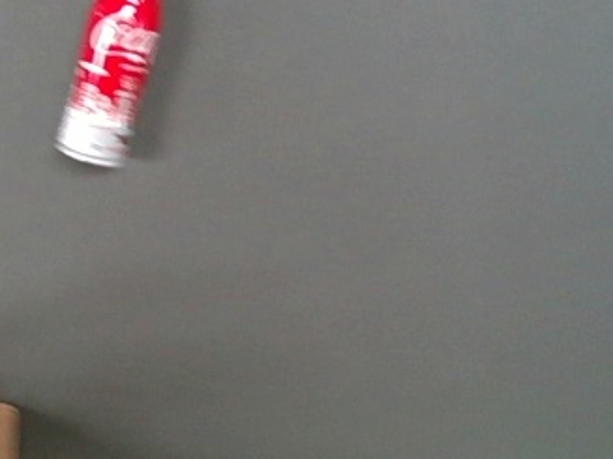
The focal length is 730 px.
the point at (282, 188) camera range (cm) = 59.2
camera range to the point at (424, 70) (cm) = 57.0
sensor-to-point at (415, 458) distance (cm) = 66.9
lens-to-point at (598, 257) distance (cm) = 62.2
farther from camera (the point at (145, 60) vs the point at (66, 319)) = point at (66, 319)
